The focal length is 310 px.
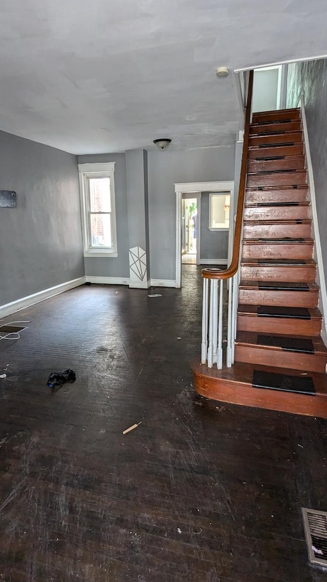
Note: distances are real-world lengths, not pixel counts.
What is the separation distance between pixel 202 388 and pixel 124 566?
4.48 ft

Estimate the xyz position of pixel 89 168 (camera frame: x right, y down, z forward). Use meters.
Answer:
(-1.53, -2.51, 6.26)

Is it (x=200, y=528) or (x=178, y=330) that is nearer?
(x=200, y=528)

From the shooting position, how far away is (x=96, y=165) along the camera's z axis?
6.20 metres

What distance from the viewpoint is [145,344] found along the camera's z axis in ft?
11.9

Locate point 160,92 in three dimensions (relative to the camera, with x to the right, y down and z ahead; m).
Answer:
(-0.04, -2.00, 3.05)

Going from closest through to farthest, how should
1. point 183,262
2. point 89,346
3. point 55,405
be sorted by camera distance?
point 55,405 < point 89,346 < point 183,262

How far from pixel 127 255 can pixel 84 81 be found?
396 cm

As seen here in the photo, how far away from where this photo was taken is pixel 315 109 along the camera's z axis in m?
3.36

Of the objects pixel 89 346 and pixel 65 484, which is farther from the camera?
pixel 89 346

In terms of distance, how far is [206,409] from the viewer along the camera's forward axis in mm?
2410

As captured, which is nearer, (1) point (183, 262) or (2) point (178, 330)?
(2) point (178, 330)

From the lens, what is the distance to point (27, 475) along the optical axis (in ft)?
5.93

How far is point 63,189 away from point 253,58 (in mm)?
4336

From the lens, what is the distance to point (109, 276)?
22.2 ft

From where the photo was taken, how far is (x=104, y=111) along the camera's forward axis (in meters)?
3.56

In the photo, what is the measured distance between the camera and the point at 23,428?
7.24 feet

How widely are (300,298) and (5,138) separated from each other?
449 cm

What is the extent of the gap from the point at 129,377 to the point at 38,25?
2721mm

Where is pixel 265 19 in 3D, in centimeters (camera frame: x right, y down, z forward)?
(66, -176, 196)

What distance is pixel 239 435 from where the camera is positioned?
2.12 m

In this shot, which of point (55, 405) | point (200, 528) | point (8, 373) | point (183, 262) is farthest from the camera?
point (183, 262)

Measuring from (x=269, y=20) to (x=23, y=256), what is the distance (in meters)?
4.36
